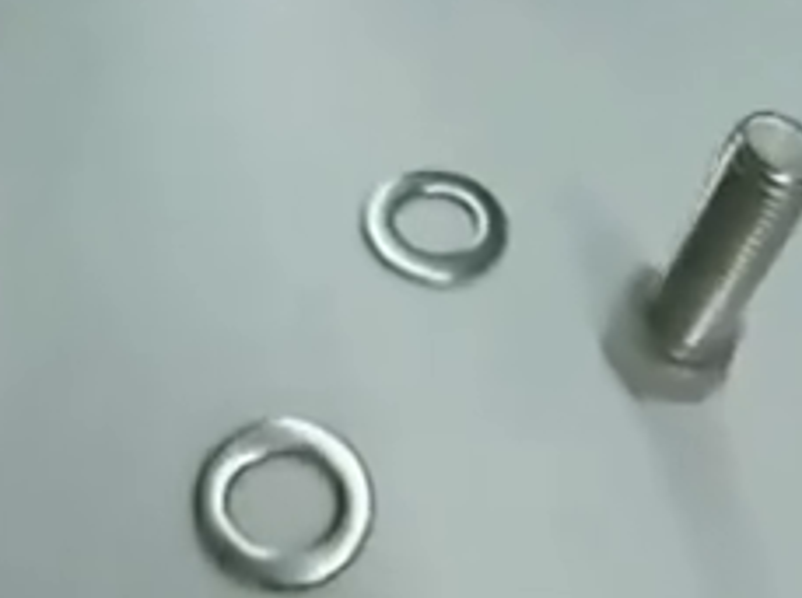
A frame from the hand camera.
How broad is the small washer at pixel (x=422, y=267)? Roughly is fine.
approx. 36 mm
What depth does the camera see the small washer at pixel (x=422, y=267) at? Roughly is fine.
approx. 177 mm
